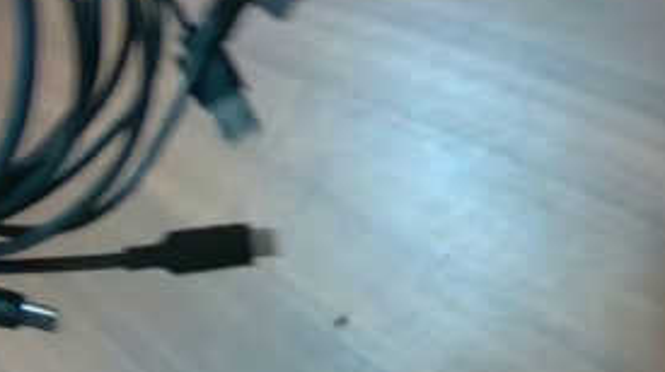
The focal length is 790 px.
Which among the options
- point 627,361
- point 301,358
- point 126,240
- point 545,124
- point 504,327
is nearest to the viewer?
point 627,361

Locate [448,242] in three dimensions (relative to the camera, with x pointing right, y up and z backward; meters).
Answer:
(0.054, -0.026, -0.357)

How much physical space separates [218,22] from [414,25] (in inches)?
8.57

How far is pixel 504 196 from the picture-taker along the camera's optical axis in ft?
1.145

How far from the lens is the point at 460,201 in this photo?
36.2 centimetres

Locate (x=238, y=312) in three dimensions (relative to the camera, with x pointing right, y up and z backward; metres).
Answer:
(-0.049, -0.068, -0.415)

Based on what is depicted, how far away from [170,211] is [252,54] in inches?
4.11

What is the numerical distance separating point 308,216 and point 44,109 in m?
0.271

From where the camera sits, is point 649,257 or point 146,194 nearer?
point 649,257

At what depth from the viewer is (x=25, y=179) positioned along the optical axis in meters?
0.177

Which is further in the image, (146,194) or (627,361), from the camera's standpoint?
(146,194)

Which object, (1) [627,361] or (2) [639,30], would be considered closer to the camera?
(1) [627,361]

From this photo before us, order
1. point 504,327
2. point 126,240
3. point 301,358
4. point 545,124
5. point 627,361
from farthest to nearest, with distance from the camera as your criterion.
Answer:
point 126,240 > point 301,358 > point 545,124 > point 504,327 > point 627,361

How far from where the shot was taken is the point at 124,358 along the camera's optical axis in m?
0.454

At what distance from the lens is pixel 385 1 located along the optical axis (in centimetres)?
43.4

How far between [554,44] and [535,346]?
141 millimetres

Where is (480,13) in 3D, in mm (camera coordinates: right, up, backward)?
(74, 84, -395)

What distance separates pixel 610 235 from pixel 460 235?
2.72 inches

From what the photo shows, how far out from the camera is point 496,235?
344 mm

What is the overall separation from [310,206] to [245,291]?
2.25 inches

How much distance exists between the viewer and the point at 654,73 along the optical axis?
1.082 ft

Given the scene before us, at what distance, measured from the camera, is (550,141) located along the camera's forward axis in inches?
13.63

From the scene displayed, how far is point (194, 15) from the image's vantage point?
1.728ft
